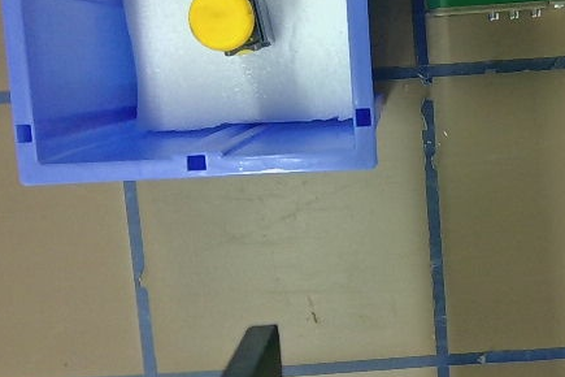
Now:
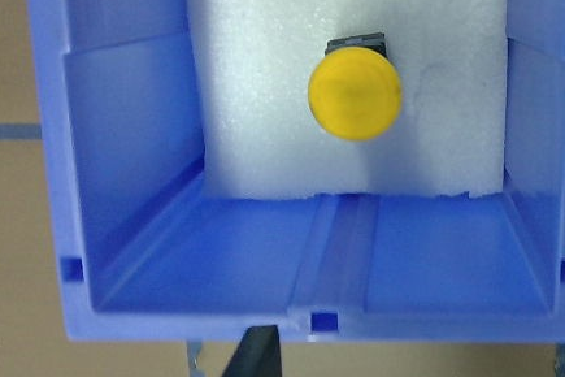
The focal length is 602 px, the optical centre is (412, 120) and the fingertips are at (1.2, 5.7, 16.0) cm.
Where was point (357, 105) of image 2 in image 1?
[220, 23]
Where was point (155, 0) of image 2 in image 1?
out of view
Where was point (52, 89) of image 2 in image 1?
[12, 9]
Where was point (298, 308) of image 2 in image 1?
[178, 154]
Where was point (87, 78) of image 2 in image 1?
[37, 9]
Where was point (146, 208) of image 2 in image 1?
[86, 117]
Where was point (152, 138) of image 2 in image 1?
[91, 71]
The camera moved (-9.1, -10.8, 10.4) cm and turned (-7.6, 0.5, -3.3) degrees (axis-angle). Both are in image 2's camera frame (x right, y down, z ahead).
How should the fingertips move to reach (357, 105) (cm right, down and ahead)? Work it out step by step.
Same point in image 1: (220, 23)
Lens distortion: small
Without the rotation = (220, 23) rotated by (7.6, -0.5, 3.3) degrees = (216, -73)
Parallax in y = -73 − 105 = -178 px
Pixels from centre = -73 − 120 = -193 px
Depth = (focal length × move down − pixels from centre × move ahead) ÷ parallax = (602 × (-10.8) − (-193) × 10.4) ÷ (-178) = (-6501.6 − (-2007.2)) ÷ (-178) = -4494.4 ÷ (-178) = 25.2 cm
Right of the camera = (x − centre x) × depth ÷ focal length = (357 − 412) × 25.2 ÷ 602 = -2.3 cm
Down from the camera = (y − centre y) × depth ÷ focal length = (105 − 120) × 25.2 ÷ 602 = -0.6 cm
Offset = (right, down, depth) − fingertips = (-2.3, -0.6, 25.2) − (1.2, 5.7, 16.0) = (-3.5, -6.3, 9.2) cm
Is that point where the fingertips would close? no
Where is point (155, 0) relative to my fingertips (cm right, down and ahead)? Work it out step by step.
Same point in image 1: out of view, so can't triangulate
Depth by eye ≈ 29.0 cm
Right of the camera = (x − centre x) × depth ÷ focal length = (155 − 412) × 29.0 ÷ 602 = -12.4 cm
Down from the camera = (y − centre y) × depth ÷ focal length = (0 − 120) × 29.0 ÷ 602 = -5.8 cm
Offset = (right, down, depth) − fingertips = (-12.4, -5.8, 29.0) − (1.2, 5.7, 16.0) = (-13.6, -11.5, 13.0) cm
Is that point where the fingertips would close? no
